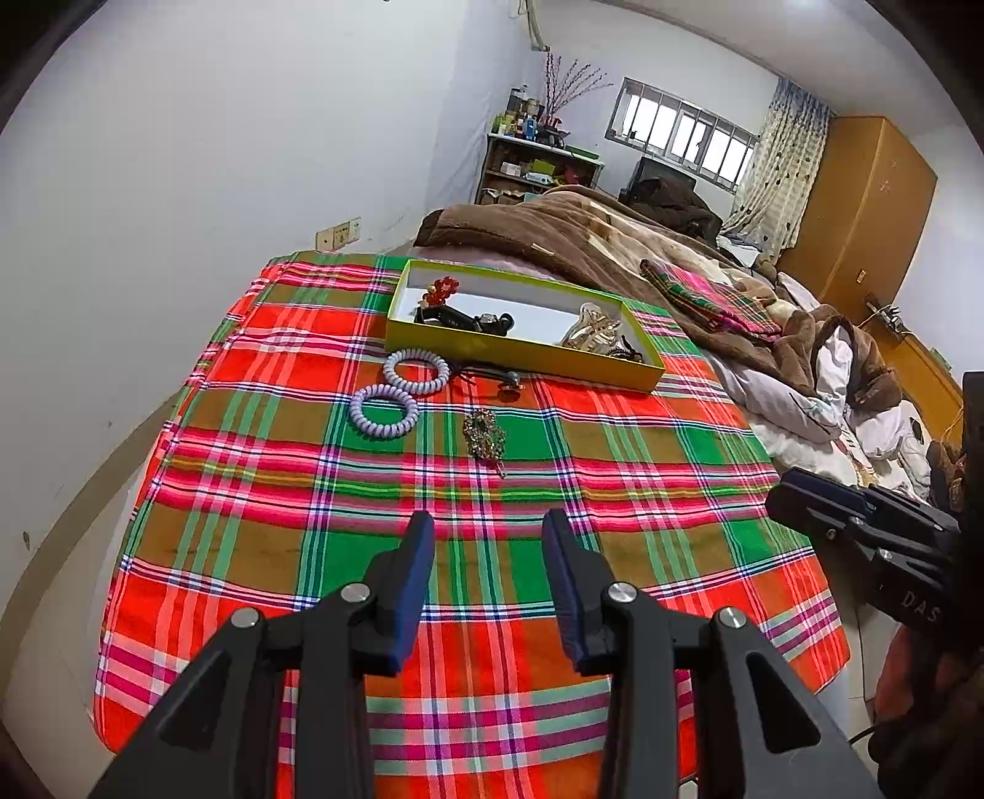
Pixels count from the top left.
(1) From the camera's view, to reach the plaid cloth located at [684, 287], which way must the lilac coil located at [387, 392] travel horizontally?
(A) right
(B) left
Solution: (A) right
(2) To get to the lilac coil, which way along the depth axis does the plaid cloth located at [684, 287] move, closer to the camera or farther from it?
(A) closer
(B) farther
Solution: (A) closer
(3) Is the lilac coil less broad than 3.4 centimetres?
(A) No
(B) Yes
Solution: (A) No
